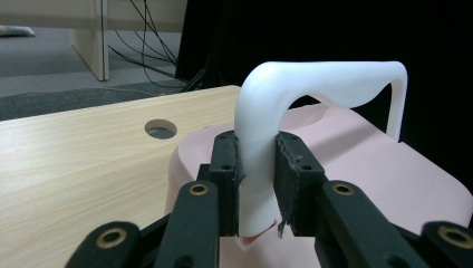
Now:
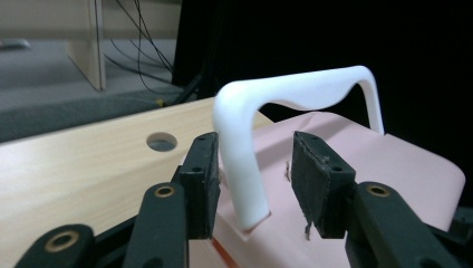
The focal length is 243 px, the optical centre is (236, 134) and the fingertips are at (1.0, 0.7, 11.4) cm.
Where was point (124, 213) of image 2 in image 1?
[117, 200]
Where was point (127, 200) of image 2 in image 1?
[121, 187]
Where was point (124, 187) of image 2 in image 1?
[118, 172]
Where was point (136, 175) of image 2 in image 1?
[132, 161]
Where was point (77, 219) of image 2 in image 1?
[66, 203]
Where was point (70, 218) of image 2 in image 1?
[58, 202]
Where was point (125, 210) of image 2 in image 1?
[118, 197]
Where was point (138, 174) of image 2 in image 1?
[134, 160]
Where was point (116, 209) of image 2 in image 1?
[107, 195]
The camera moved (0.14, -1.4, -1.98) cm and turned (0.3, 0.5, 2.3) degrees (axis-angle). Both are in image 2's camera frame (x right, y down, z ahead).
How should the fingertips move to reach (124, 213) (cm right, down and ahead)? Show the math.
Same point in image 1: (117, 200)
Lens distortion: small
Without the rotation = (117, 200) rotated by (-0.3, -0.5, -2.3) degrees = (117, 206)
Parallax in x = 117 - 124 = -7 px, too small to triangulate
Depth ~ 28.6 cm
Right of the camera ~ -13.3 cm
Down from the camera ~ 9.5 cm
From the fingertips = (right, down, depth) - fingertips = (-13.3, 9.5, 28.6) - (1.0, 0.7, 11.4) = (-14.3, 8.8, 17.2) cm
Between the fingers? no
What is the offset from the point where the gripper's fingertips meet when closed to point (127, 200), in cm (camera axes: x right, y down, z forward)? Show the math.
Same point in image 1: (121, 187)
Lens distortion: small
Without the rotation = (121, 187) rotated by (-0.3, -0.5, -2.3) degrees = (121, 193)
Parallax in y = 193 - 200 = -7 px, too small to triangulate
Depth ~ 30.1 cm
Right of the camera = (x - centre x) * depth / focal length = (127 - 236) * 30.1 / 243 = -13.5 cm
Down from the camera = (y - centre y) * depth / focal length = (200 - 134) * 30.1 / 243 = 8.2 cm
From the fingertips = (right, down, depth) - fingertips = (-13.5, 8.2, 30.1) - (1.0, 0.7, 11.4) = (-14.5, 7.5, 18.7) cm
Between the fingers? no
